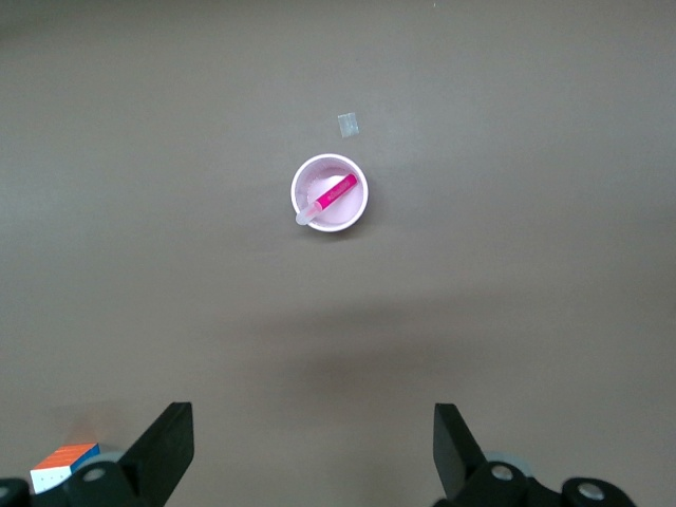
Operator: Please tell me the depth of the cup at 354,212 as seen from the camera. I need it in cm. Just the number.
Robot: 54.3
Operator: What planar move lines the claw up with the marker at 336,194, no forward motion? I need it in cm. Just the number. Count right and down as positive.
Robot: +0.4, -11.0
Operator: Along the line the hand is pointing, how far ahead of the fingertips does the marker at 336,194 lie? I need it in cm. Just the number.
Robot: 36.2
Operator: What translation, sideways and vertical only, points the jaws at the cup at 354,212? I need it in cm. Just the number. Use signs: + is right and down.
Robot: +2.7, -8.8
